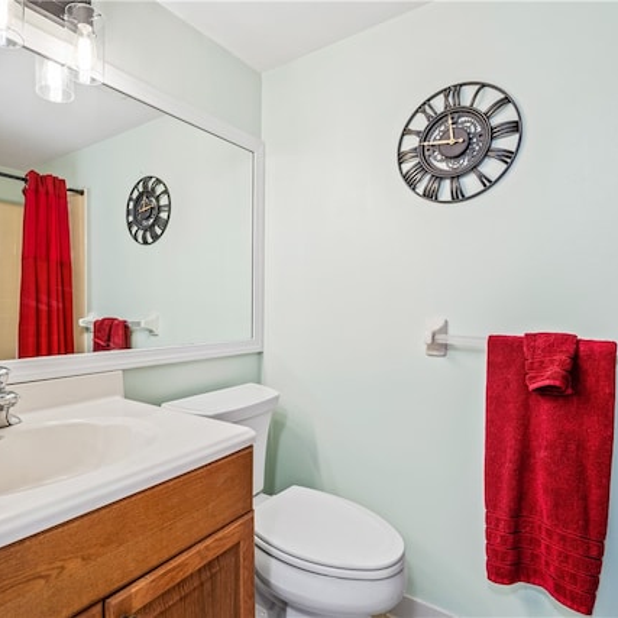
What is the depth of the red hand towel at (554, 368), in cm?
111.1
